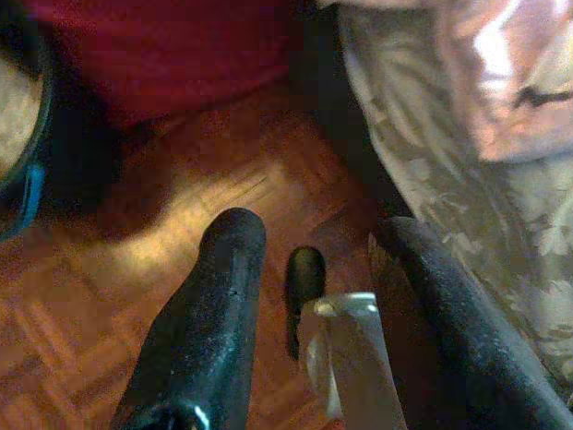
From where the picture was taken, the wooden parquet floor at (132, 269) is about 66.6cm away.
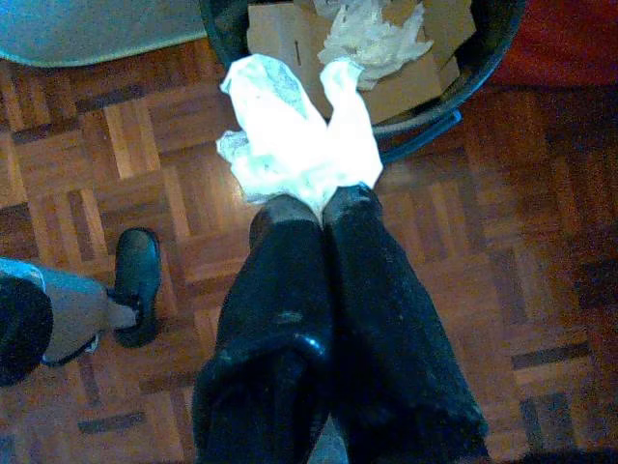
From where the picture was taken, the crumpled white tissue at (294, 135) is about 9.0cm away.
